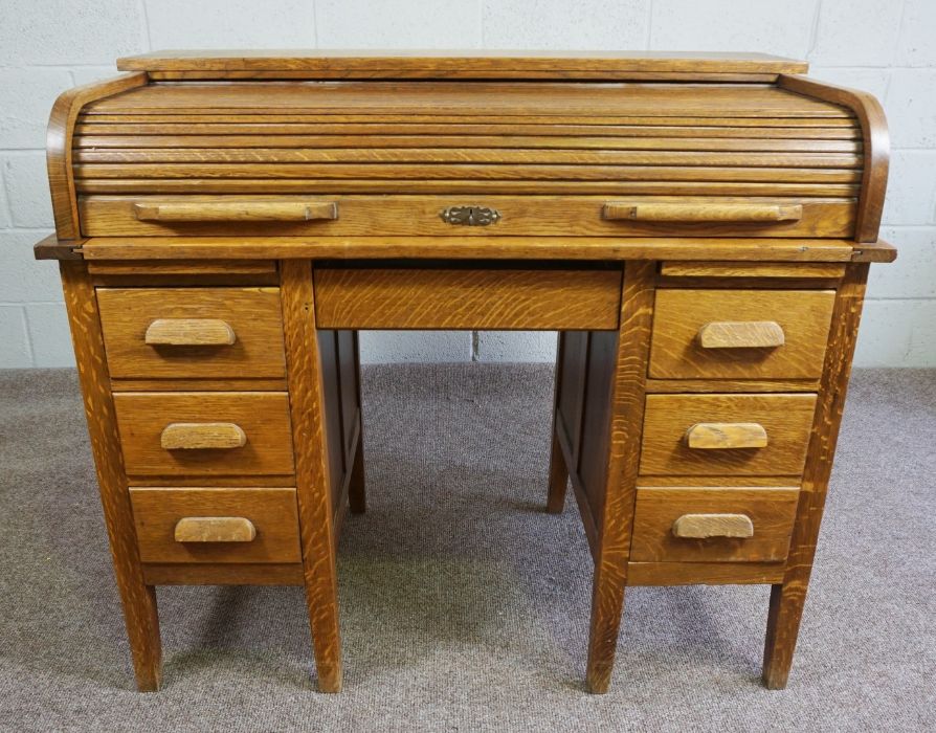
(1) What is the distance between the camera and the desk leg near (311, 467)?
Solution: 2.01 m
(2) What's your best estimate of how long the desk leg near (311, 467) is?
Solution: 0.70 m
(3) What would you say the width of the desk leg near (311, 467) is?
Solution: 0.05 m
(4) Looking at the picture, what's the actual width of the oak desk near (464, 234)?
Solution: 1.23 m
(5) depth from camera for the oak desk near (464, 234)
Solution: 1.86 m
